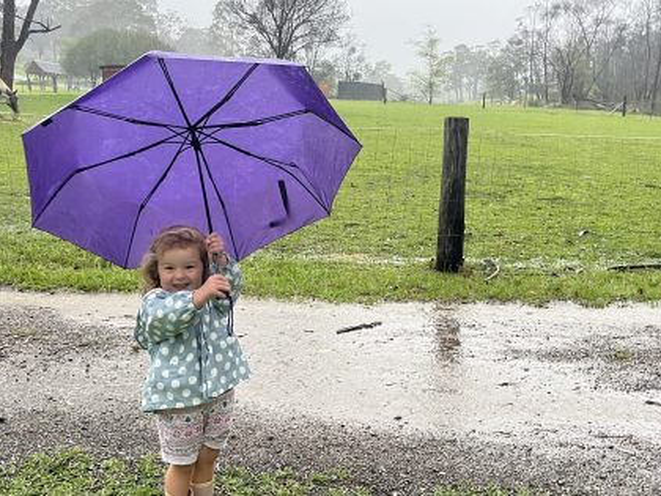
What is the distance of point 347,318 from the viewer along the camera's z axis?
6226 millimetres

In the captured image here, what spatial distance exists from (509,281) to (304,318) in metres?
2.22

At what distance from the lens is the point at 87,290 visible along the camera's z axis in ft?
22.9

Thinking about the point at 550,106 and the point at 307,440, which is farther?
the point at 550,106

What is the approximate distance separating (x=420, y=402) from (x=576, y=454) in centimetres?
96

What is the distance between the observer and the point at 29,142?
2893mm

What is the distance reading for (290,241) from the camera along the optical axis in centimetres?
959

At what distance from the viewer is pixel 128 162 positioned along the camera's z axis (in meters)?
3.03

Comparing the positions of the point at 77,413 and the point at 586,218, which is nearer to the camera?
the point at 77,413

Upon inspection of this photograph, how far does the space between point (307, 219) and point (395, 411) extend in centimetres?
149

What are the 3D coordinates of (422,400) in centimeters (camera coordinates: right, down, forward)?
(52, 86, 451)

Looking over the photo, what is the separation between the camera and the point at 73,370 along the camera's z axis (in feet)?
16.1

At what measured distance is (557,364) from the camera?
5.16m

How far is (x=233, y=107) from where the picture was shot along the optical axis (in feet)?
9.75

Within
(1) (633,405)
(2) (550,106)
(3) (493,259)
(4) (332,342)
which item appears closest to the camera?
(1) (633,405)

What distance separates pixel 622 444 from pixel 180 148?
2.56 m

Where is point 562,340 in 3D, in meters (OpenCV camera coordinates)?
(1.66, 0.66, 5.70)

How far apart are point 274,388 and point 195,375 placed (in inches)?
72.6

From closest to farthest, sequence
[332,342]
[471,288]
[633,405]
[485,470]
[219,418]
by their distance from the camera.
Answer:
1. [219,418]
2. [485,470]
3. [633,405]
4. [332,342]
5. [471,288]

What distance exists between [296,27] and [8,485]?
2288 inches

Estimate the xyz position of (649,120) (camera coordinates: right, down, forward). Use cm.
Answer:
(1811, -725, 4511)

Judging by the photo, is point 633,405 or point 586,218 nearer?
point 633,405

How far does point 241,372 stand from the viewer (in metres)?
2.99
